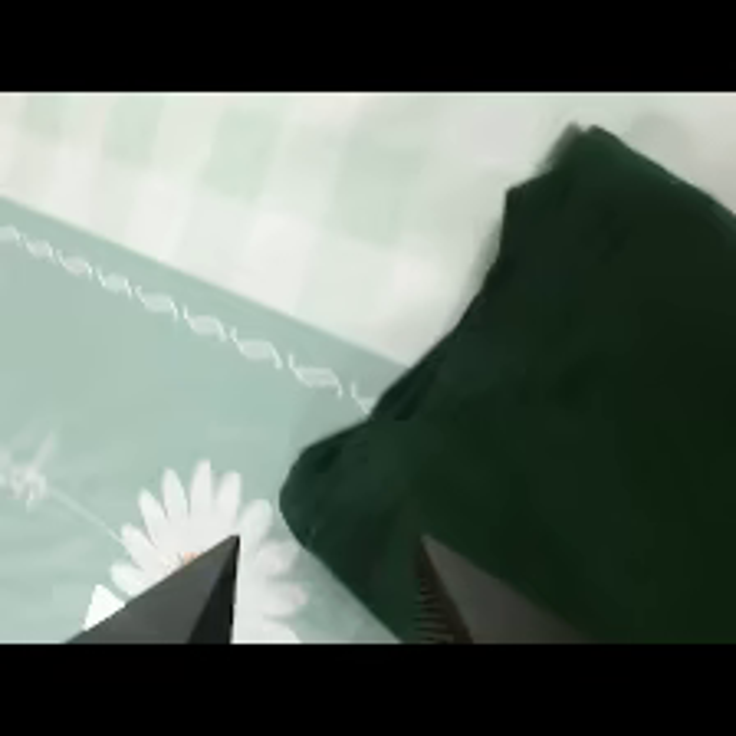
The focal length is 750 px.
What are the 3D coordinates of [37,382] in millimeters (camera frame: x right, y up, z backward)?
(-161, 16, -432)

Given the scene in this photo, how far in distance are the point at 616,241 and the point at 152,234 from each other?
0.765 feet

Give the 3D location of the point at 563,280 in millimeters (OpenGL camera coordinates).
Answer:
(86, 45, -265)

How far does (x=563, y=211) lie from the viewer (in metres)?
0.27

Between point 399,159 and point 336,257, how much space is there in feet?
0.15

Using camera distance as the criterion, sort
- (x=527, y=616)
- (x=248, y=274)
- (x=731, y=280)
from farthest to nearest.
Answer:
(x=248, y=274) → (x=731, y=280) → (x=527, y=616)

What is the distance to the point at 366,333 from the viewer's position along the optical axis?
12.22 inches

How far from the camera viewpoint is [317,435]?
12.58 inches

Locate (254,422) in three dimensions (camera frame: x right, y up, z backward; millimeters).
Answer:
(-29, -5, -340)

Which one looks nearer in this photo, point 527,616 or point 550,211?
point 527,616

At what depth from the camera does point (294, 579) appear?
0.32 m

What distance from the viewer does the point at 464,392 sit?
0.932 feet

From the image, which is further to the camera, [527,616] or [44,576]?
[44,576]

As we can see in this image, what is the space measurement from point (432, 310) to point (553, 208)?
0.188 feet

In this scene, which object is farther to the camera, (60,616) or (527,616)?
(60,616)

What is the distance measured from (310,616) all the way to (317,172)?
0.19m

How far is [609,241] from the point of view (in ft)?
0.84

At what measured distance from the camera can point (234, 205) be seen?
0.36 m

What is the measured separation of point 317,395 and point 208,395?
0.06 m

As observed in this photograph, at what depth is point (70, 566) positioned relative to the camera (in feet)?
1.31

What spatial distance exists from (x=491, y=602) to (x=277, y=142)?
261mm

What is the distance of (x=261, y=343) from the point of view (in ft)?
1.12

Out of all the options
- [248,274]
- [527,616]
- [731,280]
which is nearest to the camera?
[527,616]
